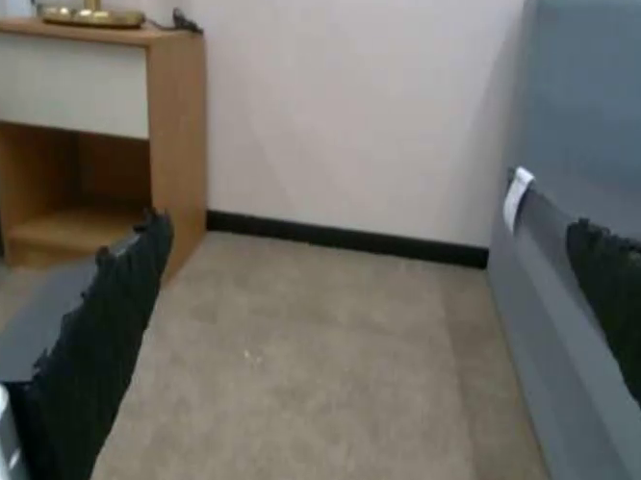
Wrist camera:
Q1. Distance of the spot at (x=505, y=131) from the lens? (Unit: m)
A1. Approximately 1.234 m.

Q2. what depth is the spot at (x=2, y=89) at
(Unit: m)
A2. Depth: 1.033 m.

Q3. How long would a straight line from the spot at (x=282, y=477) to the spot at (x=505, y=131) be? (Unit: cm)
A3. About 90.2 cm.

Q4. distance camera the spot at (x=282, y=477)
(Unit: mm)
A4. Looks like 717 mm.

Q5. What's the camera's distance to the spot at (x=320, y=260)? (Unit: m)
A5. The camera is 1.310 m from the spot at (x=320, y=260).

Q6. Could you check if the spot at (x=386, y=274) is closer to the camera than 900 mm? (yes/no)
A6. No.

